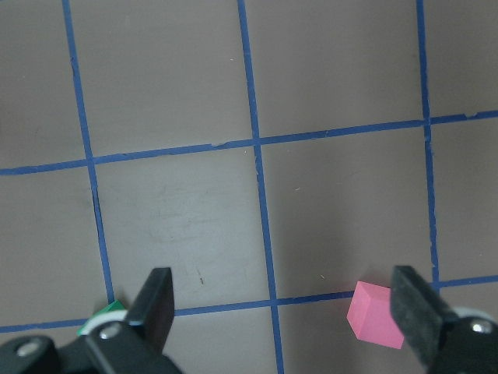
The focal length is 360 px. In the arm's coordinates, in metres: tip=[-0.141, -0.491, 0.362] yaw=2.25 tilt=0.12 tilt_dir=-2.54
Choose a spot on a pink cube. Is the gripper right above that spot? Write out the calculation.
Pink cube: at (370, 319)
Spot straight below the gripper: (266, 191)
Offset right in the image ≈ 0.132 m
Offset up in the image ≈ -0.163 m
Image right, in the arm's axes = (cos(yaw), sin(yaw)) = (cos(2.25), sin(2.25)) = (-0.628, 0.778)
Image up, in the arm's axes = (-sin(yaw), cos(yaw)) = (-0.778, -0.628)
Move = offset right × image right + offset up × image up = 0.132 × (-0.628, 0.778) + (-0.163) × (-0.778, -0.628) = (0.044, 0.205) m
New position = tip + move = (-0.141, -0.491) + (0.044, 0.205) = (-0.097, -0.286) m
Length of the move = √(0.044² + 0.205²) = 0.210 m
Lined up (within 0.02 m)? 0.210 ≥ 0.02, so no
